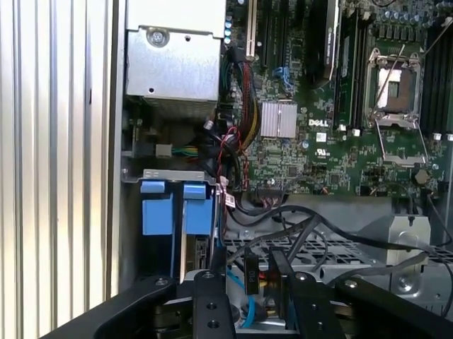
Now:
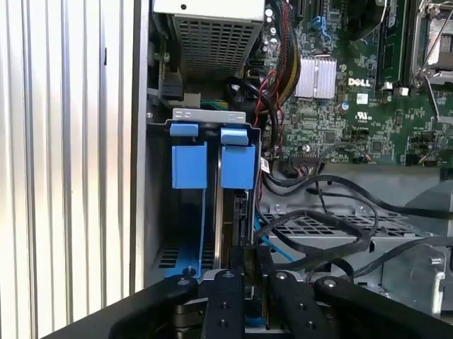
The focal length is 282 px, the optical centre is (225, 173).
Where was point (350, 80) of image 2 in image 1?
[310, 120]
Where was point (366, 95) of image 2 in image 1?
[324, 134]
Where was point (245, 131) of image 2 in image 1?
[204, 186]
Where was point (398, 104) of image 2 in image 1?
[353, 141]
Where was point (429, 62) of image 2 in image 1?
[379, 105]
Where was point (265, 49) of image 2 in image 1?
[233, 94]
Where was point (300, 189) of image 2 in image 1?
[265, 219]
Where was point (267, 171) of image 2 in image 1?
[234, 205]
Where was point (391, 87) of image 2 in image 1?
[344, 129]
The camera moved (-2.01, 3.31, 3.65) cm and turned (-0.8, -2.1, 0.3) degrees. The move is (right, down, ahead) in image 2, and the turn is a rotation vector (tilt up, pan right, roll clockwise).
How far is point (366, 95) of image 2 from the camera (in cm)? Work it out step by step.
Same point in image 1: (324, 134)
Lens distortion: small
Without the rotation = (324, 134) rotated by (0.8, 2.1, -0.3) degrees = (336, 129)
Shift in y = 129 − 95 = 34 px
Pixels from centre = 129 − 173 = -44 px
Depth = (focal length × move down − pixels from centre × move ahead) / shift = (282 × 3.31 − (-44) × 3.65) / 34 = (933.42 − (-160.6)) / 34 = 1094.02 / 34 = 32.2 cm
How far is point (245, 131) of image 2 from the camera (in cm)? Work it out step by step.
Same point in image 1: (204, 186)
Lens distortion: small
Without the rotation = (204, 186) rotated by (0.8, 2.1, -0.3) degrees = (214, 182)
Shift in y = 182 − 131 = 51 px
Pixels from centre = 182 − 173 = 9 px
Depth = (focal length × move down − pixels from centre × move ahead) / shift = (282 × 3.31 − 9 × 3.65) / 51 = (933.42 − 32.85) / 51 = 900.57 / 51 = 17.7 cm
